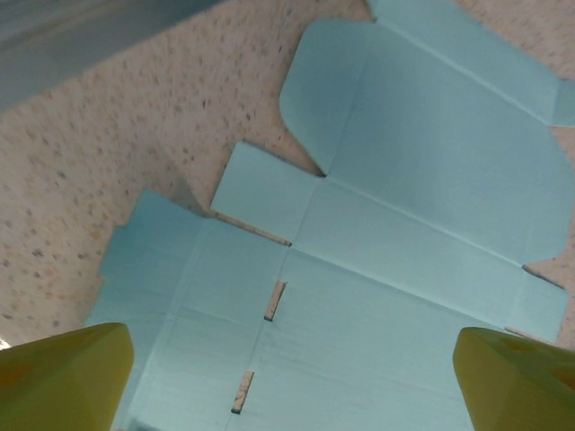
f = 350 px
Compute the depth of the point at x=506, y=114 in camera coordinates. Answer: about 22.4 centimeters
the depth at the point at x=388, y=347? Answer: about 19.0 centimeters
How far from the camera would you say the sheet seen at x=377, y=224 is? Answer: about 19.3 centimeters
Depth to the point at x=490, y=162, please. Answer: about 21.7 centimeters
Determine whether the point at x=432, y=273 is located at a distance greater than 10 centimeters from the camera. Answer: yep
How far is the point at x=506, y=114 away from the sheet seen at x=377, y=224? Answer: about 11.9 centimeters
